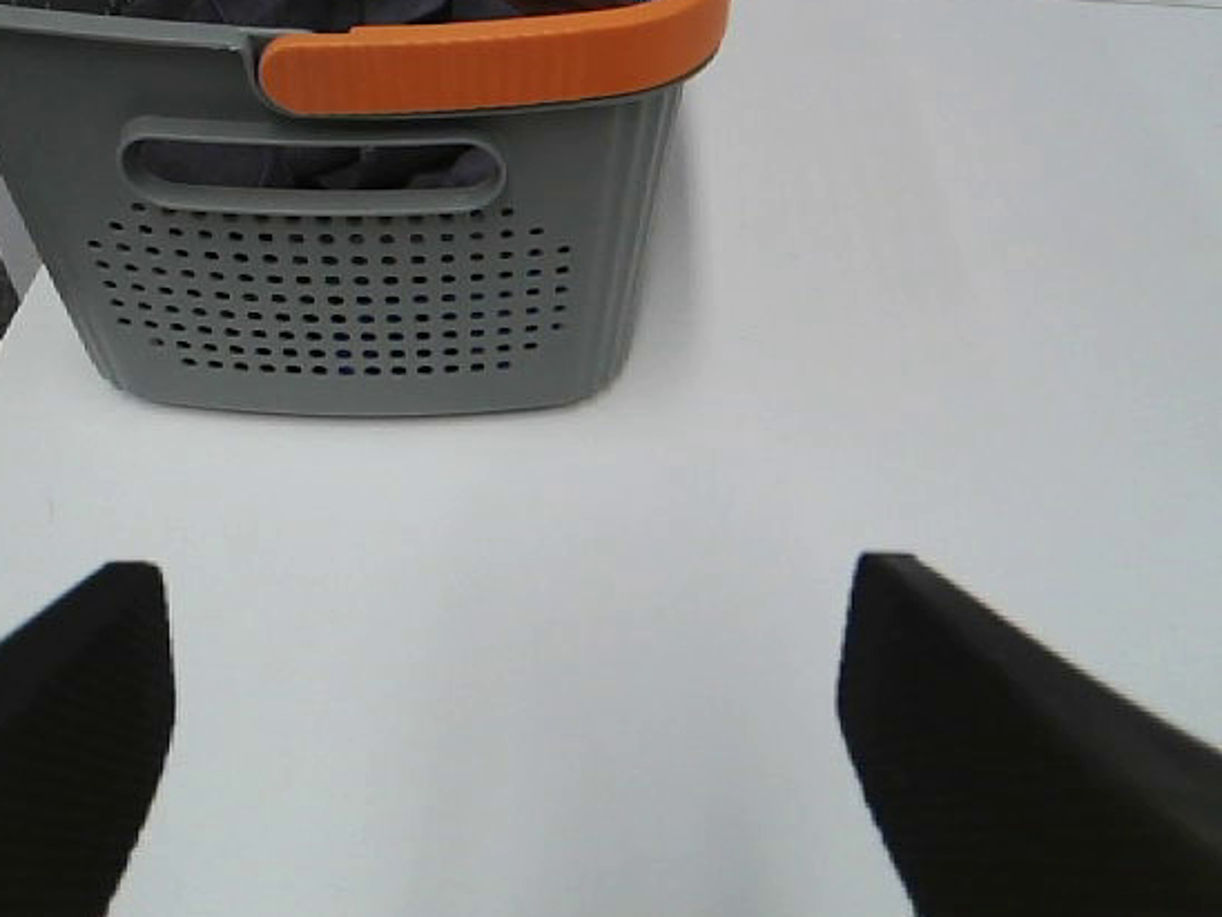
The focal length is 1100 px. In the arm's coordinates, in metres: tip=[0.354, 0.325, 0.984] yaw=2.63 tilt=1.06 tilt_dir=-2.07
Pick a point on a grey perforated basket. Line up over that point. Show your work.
Grey perforated basket: pixel (355, 286)
Where the gripper would land: below the picture
Offset right in the picture ≈ -0.052 m
Offset up in the picture ≈ 0.213 m
Picture right, in the arm's axes = (cos(yaw), sin(yaw)) = (cos(2.63), sin(2.63)) = (-0.872, 0.490)
Picture up, in the arm's axes = (-sin(yaw), cos(yaw)) = (-0.490, -0.872)
Move = offset right * picture right + offset up * picture up = -0.052 * (-0.872, 0.490) + 0.213 * (-0.490, -0.872) = (-0.059, -0.211) m
New position = tip + move = (0.354, 0.325) + (-0.059, -0.211) = (0.295, 0.114) m
Length of the move = sqrt((-0.059)^2 + (-0.211)^2) = 0.219 m
Lined up already (within 0.02 m)? 0.219 >= 0.02, so no
